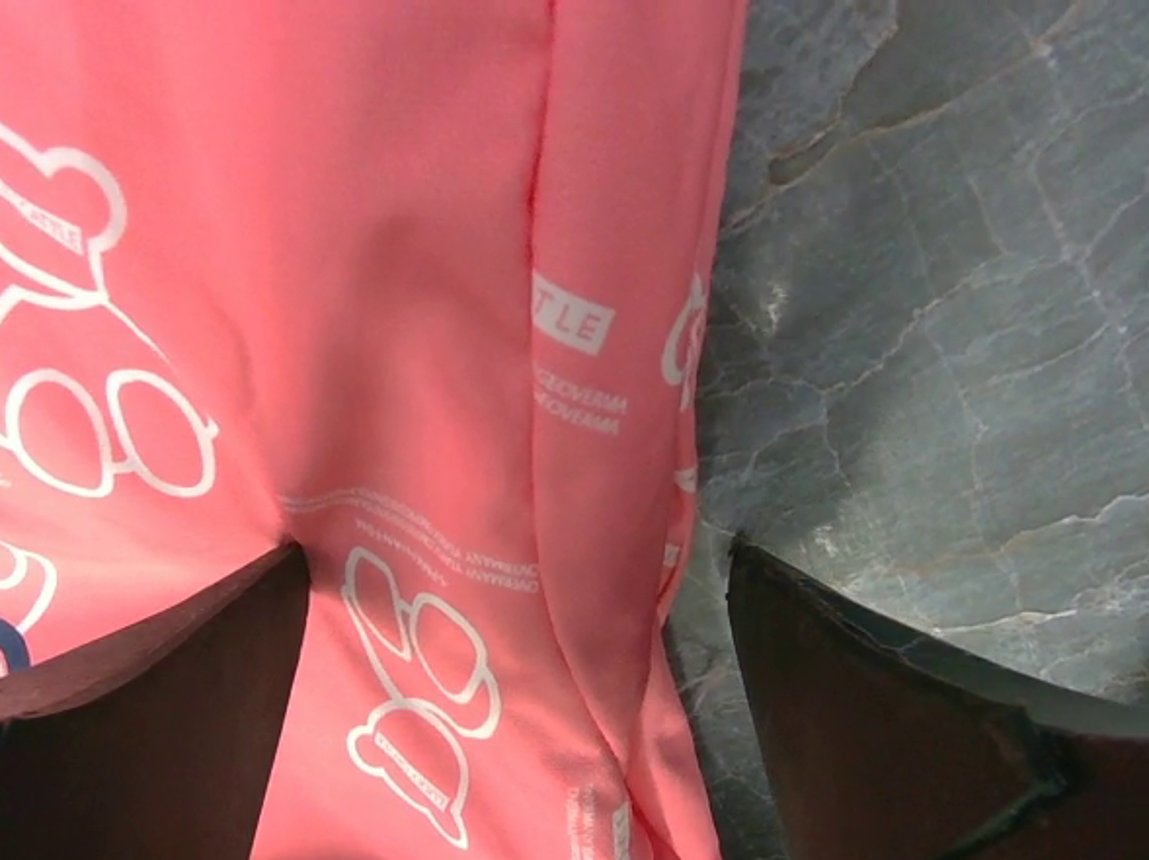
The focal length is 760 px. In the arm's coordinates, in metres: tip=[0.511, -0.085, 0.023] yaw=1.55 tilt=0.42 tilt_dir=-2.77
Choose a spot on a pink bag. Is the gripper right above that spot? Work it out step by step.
Pink bag: at (332, 273)
Going straight down, the gripper lands at: (515, 556)
Gap right in the image ~ -0.026 m
Gap up in the image ~ 0.057 m
Image right, in the arm's axes = (cos(yaw), sin(yaw)) = (cos(1.55), sin(1.55)) = (0.021, 1.000)
Image up, in the arm's axes = (-sin(yaw), cos(yaw)) = (-1.000, 0.021)
Move = gap right * image right + gap up * image up = -0.026 * (0.021, 1.000) + 0.057 * (-1.000, 0.021) = (-0.058, -0.025) m
New position = tip + move = (0.511, -0.085) + (-0.058, -0.025) = (0.453, -0.110) m
Length of the move = sqrt((-0.058)**2 + (-0.025)**2) = 0.063 m
Lined up (within 0.02 m)? 0.063 >= 0.02, so no
